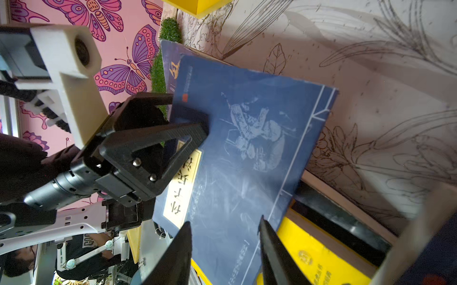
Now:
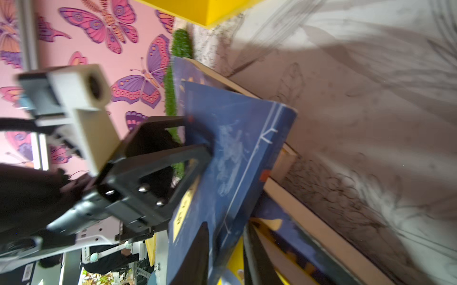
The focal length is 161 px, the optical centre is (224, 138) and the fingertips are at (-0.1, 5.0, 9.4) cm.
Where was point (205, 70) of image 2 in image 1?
[197, 52]
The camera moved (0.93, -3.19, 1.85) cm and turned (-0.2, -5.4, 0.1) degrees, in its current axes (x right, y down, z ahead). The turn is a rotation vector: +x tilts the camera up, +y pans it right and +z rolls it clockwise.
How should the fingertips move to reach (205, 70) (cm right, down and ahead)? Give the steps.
Same point in image 1: (197, 52)
Lens distortion: small, but non-square pixels can throw off triangulation
Estimated depth ≈ 20.7 cm
Right of the camera ≈ -2.5 cm
Down from the camera ≈ -8.3 cm
From the fingertips = (right, down, depth) − fingertips = (-2.5, -8.3, 20.7) − (-0.1, 5.0, 9.4) = (-2.4, -13.3, 11.3) cm
Between the fingers? no
